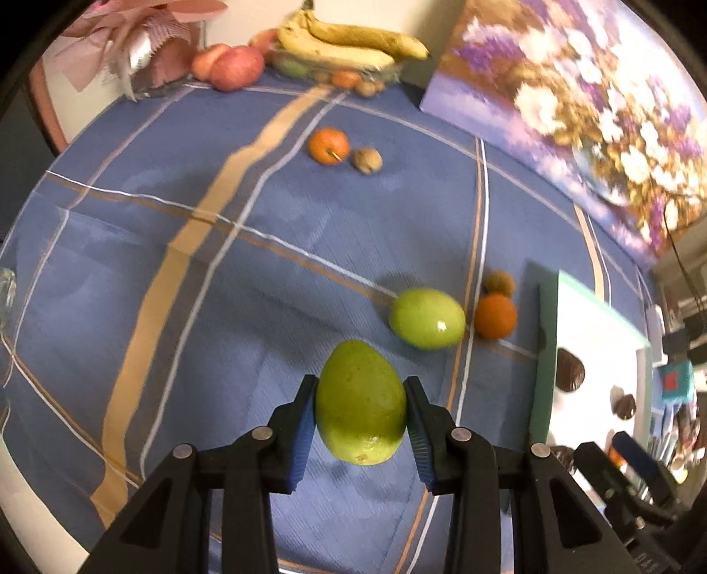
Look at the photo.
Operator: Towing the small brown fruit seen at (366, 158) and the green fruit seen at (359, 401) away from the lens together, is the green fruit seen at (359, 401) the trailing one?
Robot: yes
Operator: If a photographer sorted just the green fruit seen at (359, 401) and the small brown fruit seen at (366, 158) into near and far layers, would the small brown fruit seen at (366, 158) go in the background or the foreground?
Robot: the background
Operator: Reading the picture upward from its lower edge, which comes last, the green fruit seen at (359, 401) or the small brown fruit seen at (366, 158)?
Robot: the small brown fruit
